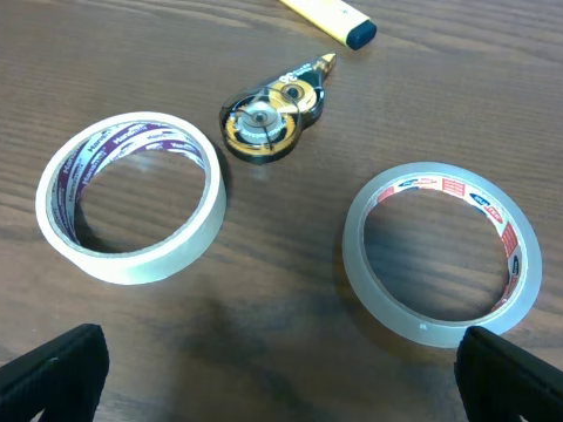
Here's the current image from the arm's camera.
[request] In a selfie-style mirrored version of this photo, is the white tape roll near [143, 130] on the right side?
[reply] yes
[request] Would it be false to say the black-and-gold correction-tape dispenser is to the right of the white tape roll from the camera's view?
[reply] no
